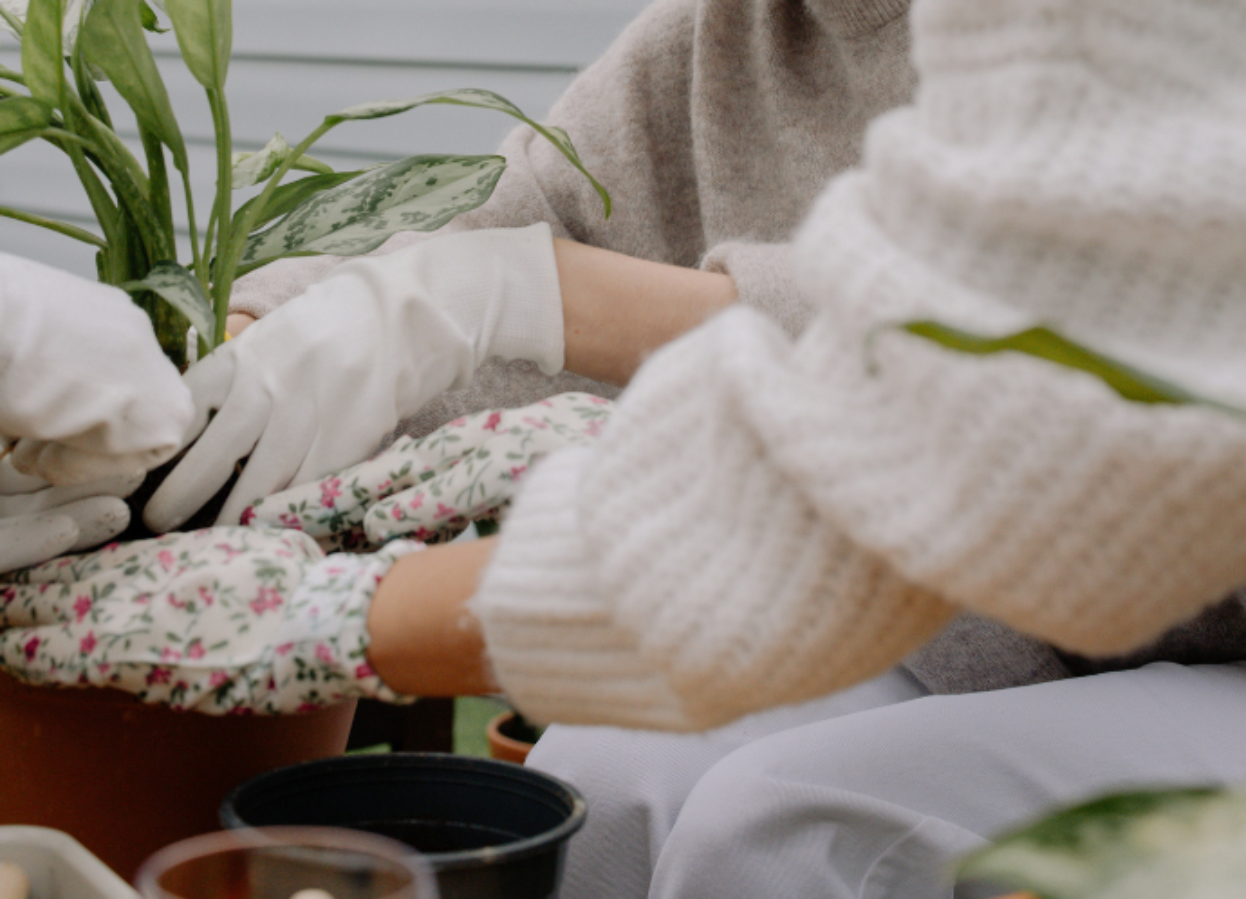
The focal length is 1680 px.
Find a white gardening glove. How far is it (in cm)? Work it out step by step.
Pixel: (360, 361)
Edge pixels: (147, 506), (551, 250)
Apparent size = √((551 - 147)² + (506 - 250)²) = 478 px
Real size ≈ 22.0 cm
Depth = focal length × real size / apparent size = 1680 × 22.0 / 478 = 77.3 cm
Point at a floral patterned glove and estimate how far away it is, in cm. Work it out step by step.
Pixel: (434, 477)
Edge pixels: (242, 520), (611, 408)
Apparent size = √((611 - 242)² + (520 - 408)²) = 386 px
Real size ≈ 17.2 cm
Depth = focal length × real size / apparent size = 1680 × 17.2 / 386 = 74.9 cm
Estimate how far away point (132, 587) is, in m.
0.684
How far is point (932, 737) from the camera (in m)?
0.812
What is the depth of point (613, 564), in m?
0.585
